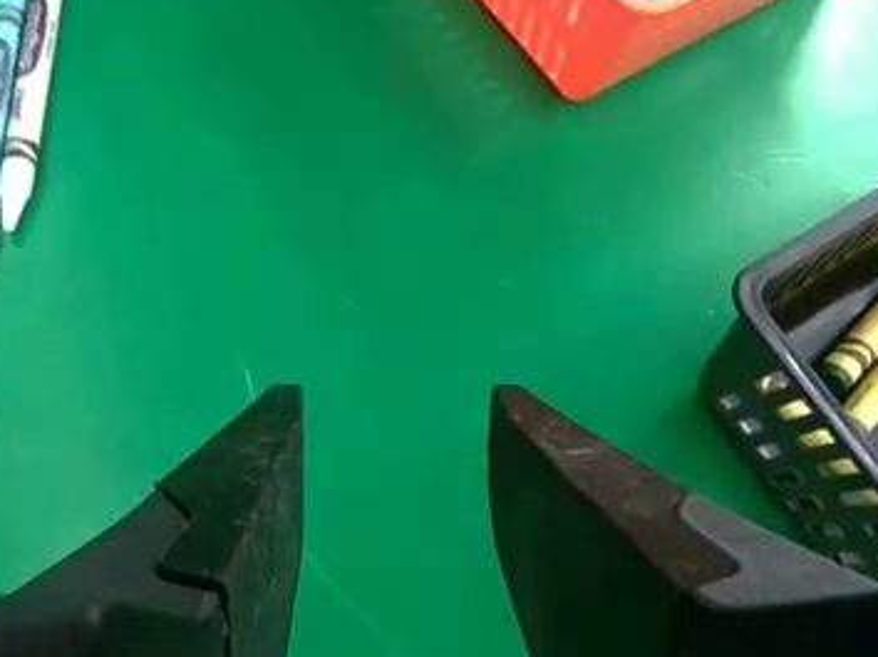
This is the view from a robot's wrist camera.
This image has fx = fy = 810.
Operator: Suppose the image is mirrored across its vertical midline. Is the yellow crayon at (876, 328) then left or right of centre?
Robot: left
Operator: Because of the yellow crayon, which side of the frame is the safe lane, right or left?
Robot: left
